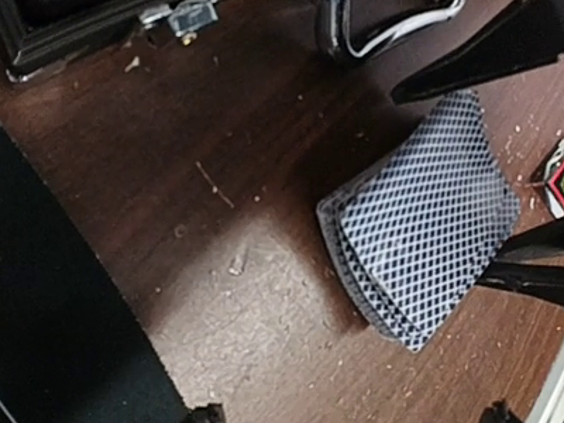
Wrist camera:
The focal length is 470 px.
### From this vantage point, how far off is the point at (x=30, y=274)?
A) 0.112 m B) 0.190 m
A

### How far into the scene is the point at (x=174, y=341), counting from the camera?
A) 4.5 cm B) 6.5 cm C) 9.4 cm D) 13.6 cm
D

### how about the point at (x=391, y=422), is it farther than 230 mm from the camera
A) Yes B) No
B

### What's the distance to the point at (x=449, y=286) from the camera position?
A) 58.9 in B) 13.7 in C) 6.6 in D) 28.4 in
C

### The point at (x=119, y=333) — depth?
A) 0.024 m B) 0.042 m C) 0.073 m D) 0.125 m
D

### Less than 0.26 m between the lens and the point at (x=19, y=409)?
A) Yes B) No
A

